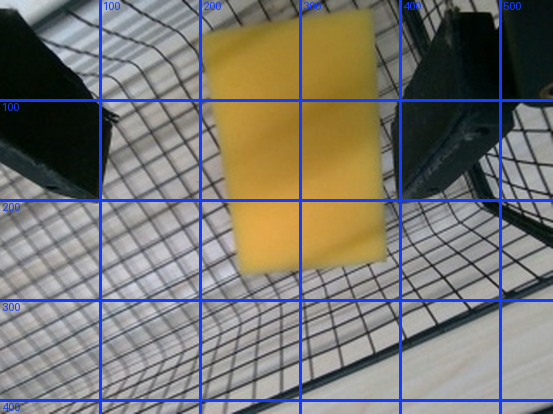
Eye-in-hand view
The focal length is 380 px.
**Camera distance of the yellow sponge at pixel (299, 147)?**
About 154 mm.

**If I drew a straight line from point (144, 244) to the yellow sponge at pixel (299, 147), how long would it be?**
Roughly 108 mm in a straight line.

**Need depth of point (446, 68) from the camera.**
66 mm.

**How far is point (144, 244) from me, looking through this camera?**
I'd say 208 mm.

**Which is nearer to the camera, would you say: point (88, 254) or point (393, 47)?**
I'd say point (393, 47).

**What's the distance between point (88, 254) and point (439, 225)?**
That's roughly 194 mm.

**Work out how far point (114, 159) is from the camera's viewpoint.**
Maybe 197 mm.

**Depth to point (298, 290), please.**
It's roughly 214 mm from the lens.

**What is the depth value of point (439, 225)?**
Roughly 202 mm from the viewpoint.

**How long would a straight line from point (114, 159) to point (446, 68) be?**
Looks like 174 mm.

